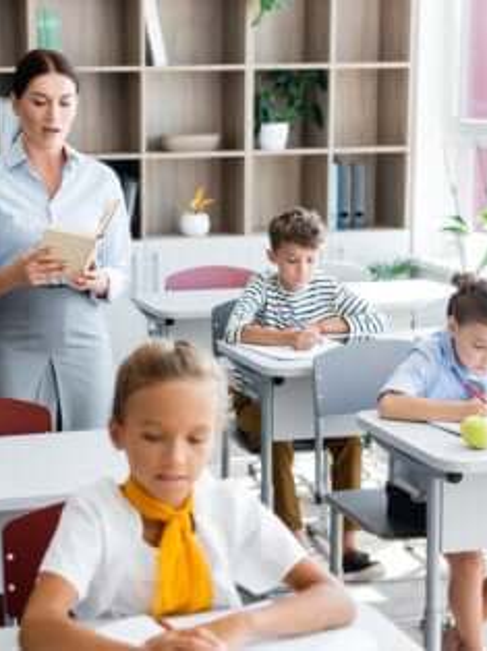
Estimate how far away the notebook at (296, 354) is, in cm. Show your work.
Opposite edges: (244, 349), (343, 344)
Physical span ≈ 30.2 cm
Apparent span = √((343 − 244)² + (349 − 344)²) = 99 px
Focal length ≈ 1200 px
Depth = focal length × physical span / apparent span = 1200 × 30.2 / 99 = 366.1 cm
